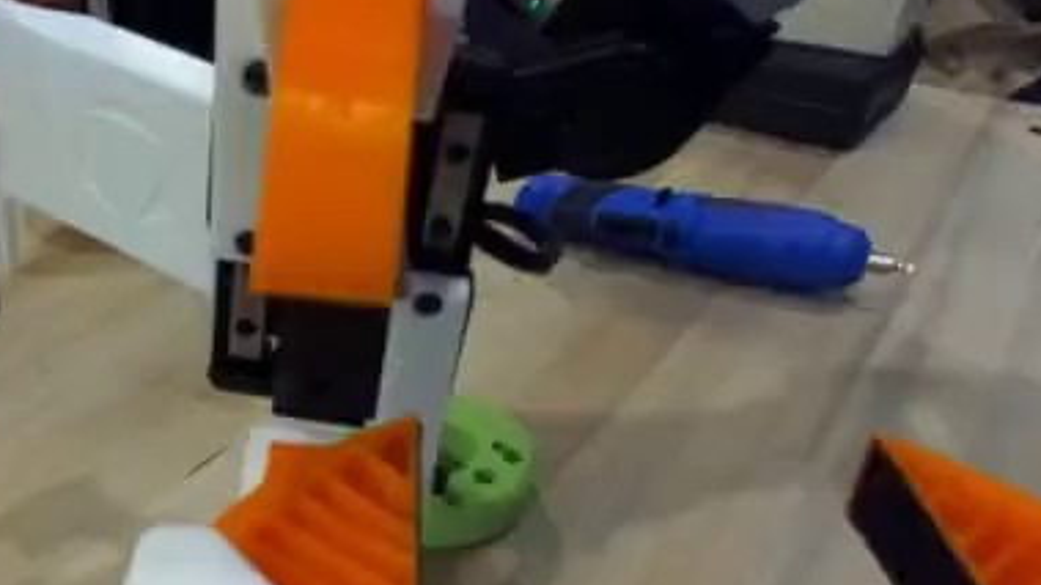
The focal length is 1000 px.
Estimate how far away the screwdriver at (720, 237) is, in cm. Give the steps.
Actual size ≈ 23.3 cm
Edge pixels: (514, 203), (913, 269)
Size in pixels = √((913 − 514)² + (269 − 203)²) = 404 px
Distance from the camera = focal length × actual size ÷ size in pixels = 1000 × 23.3 ÷ 404 = 57.7 cm
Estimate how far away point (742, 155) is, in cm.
74.2
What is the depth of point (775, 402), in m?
0.492
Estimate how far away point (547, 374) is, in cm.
51.3
